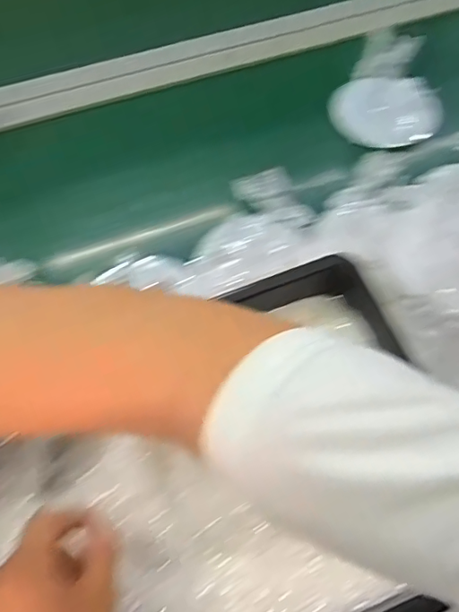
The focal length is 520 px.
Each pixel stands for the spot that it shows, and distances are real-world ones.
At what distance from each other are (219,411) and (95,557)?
0.20 meters

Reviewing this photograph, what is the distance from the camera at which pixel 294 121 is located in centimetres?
76.3

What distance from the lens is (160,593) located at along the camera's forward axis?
42.2 cm

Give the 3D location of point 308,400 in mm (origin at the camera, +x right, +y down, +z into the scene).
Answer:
(31, 36, 202)

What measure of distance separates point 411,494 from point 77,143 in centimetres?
82.7

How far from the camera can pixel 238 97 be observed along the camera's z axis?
78.7 centimetres

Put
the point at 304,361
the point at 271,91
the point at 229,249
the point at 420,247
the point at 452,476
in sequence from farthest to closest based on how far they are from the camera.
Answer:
the point at 271,91 → the point at 229,249 → the point at 420,247 → the point at 304,361 → the point at 452,476

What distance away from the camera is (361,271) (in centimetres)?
45.8

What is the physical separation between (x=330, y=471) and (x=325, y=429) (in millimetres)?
15

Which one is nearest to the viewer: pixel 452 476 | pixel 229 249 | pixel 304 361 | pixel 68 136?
pixel 452 476

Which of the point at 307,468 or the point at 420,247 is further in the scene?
the point at 420,247

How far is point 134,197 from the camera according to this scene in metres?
0.92

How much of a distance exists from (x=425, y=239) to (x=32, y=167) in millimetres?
665

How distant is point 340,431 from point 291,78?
655mm

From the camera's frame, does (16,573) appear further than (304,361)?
Yes

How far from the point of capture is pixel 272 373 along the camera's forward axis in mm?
211

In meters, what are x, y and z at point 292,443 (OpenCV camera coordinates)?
(0.024, 0.051, 0.197)

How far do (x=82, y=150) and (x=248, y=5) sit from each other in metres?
0.61

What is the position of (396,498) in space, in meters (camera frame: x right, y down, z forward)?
(0.058, 0.066, 0.181)

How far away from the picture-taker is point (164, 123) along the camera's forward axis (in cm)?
84.5

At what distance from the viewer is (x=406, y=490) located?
0.591ft

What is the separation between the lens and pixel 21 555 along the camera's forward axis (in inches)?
12.70

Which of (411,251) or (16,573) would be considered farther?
(411,251)
